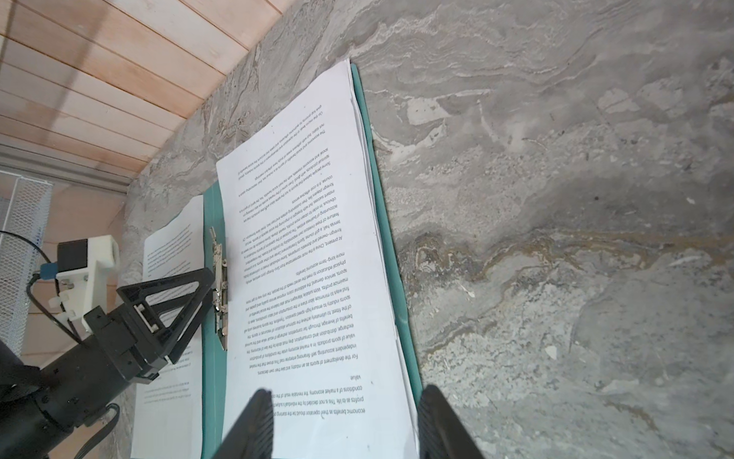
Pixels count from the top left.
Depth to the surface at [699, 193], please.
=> 155 mm
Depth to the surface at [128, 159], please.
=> 664 mm
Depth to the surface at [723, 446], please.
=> 142 mm
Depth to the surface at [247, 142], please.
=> 386 mm
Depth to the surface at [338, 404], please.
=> 249 mm
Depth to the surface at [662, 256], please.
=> 159 mm
